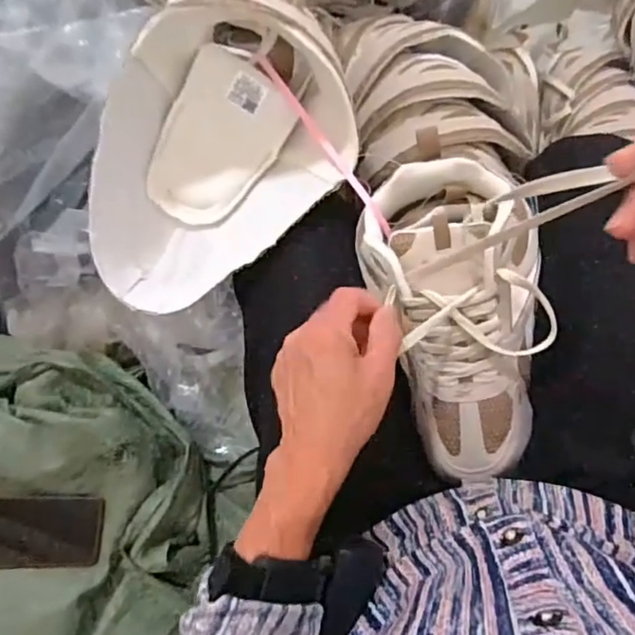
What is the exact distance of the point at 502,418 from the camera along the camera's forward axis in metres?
0.426

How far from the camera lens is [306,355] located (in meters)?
0.350

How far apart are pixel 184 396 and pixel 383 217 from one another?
0.410 meters

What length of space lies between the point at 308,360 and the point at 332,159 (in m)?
0.182

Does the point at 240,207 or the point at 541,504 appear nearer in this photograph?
the point at 541,504

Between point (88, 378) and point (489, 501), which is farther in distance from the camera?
point (88, 378)

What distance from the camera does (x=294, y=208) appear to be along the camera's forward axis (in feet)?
1.537

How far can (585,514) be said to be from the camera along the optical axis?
0.350 m

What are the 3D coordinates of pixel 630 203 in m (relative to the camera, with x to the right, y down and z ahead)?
(0.129, -0.046, 0.228)

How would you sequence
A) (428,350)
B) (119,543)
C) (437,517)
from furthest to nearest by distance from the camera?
1. (119,543)
2. (428,350)
3. (437,517)

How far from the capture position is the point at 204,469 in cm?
75.1

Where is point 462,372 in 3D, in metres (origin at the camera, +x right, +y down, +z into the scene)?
(0.110, 0.041, 0.427)

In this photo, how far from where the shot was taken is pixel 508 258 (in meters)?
0.399

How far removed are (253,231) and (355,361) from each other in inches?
6.50

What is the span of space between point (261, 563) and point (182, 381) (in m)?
0.442

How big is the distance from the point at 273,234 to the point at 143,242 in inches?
4.35

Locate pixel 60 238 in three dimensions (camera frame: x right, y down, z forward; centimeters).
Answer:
(-26.4, -8.1, 64.4)

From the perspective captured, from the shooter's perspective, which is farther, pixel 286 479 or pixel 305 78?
pixel 305 78

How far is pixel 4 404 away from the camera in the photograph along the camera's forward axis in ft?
2.400

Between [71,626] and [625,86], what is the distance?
879 millimetres

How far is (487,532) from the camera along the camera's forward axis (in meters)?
0.318

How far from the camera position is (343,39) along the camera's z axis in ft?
1.869

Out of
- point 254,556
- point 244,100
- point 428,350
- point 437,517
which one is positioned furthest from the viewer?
point 244,100
